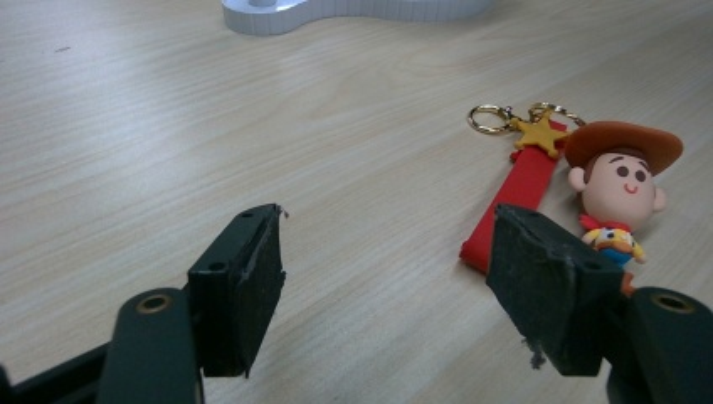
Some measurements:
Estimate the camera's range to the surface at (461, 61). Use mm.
245 millimetres
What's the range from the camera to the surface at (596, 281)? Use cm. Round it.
6 centimetres
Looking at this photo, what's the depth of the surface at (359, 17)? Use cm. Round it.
28 centimetres
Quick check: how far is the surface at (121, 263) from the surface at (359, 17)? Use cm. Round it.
24 centimetres
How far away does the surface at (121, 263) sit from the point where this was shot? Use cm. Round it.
13 centimetres
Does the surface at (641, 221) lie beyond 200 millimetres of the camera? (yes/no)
no
